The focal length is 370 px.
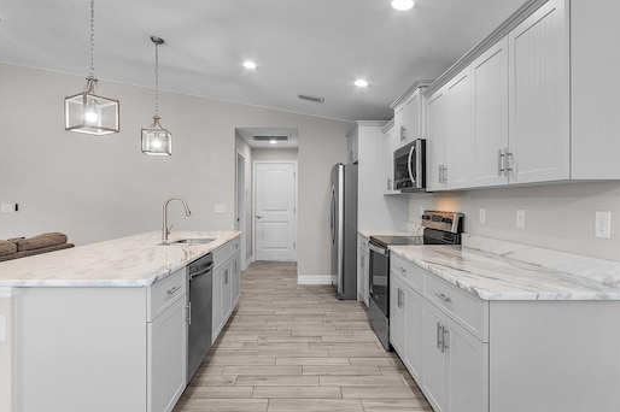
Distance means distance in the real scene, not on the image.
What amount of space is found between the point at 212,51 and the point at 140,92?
2.22 m

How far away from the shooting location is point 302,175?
18.4ft

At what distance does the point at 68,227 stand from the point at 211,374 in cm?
391

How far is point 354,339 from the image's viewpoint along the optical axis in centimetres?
340

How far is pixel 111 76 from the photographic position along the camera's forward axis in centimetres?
502

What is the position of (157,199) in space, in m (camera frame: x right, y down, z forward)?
(-2.24, -0.10, 5.35)

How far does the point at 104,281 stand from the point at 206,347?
1291 mm

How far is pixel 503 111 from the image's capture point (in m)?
2.02

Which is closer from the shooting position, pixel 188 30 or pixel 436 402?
pixel 436 402

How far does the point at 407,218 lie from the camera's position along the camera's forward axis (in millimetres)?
4787

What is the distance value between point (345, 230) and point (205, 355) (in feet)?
8.07

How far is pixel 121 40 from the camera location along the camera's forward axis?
3.75m

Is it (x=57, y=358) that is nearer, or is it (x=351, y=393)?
(x=57, y=358)

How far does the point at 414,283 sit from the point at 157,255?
1.69 meters

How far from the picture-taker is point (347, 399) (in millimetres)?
2366

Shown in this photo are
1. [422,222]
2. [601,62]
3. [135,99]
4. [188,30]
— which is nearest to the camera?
[601,62]

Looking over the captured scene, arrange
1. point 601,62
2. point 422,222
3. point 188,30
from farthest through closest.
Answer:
point 422,222 → point 188,30 → point 601,62

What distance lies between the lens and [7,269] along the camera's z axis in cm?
189

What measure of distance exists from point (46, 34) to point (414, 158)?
4060 millimetres

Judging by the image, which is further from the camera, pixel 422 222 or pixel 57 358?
pixel 422 222

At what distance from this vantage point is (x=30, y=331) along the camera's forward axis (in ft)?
5.61

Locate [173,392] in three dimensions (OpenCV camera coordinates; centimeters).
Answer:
(-77, 104, 205)

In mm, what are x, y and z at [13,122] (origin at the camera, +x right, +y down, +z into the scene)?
(-4248, -1201, 5165)
